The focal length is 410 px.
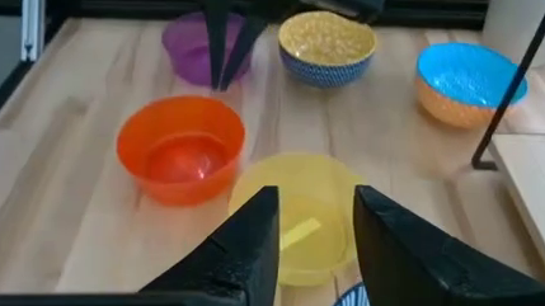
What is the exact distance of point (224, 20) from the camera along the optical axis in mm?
272

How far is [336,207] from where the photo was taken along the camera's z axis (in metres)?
0.389

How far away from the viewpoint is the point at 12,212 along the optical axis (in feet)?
1.249

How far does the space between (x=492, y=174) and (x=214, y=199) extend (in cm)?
28.5

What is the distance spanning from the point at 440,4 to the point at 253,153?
427 millimetres

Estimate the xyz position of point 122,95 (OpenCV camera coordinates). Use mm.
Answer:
(-179, -69, 498)

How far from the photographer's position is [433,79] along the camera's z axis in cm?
48.0

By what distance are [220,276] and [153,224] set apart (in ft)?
1.084

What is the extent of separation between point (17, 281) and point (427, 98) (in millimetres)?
421

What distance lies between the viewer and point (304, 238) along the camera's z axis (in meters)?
0.367

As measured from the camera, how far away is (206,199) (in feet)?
1.276

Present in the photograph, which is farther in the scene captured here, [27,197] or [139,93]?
[139,93]

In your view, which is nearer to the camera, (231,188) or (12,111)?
(231,188)

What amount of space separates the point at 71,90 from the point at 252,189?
10.58 inches

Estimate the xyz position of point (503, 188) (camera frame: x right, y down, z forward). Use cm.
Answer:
(23.3, 3.6, 40.6)

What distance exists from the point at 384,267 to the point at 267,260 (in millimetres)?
26

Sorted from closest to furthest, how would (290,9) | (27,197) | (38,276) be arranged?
(290,9) < (38,276) < (27,197)

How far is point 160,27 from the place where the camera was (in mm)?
610

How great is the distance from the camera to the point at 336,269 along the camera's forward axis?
346 mm

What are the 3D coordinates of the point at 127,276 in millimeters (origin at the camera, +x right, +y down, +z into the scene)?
(-117, 100, 341)

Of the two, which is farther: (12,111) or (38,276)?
(12,111)

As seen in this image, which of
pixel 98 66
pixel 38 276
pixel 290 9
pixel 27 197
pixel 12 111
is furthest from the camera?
pixel 98 66

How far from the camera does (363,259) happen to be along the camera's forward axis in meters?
0.097
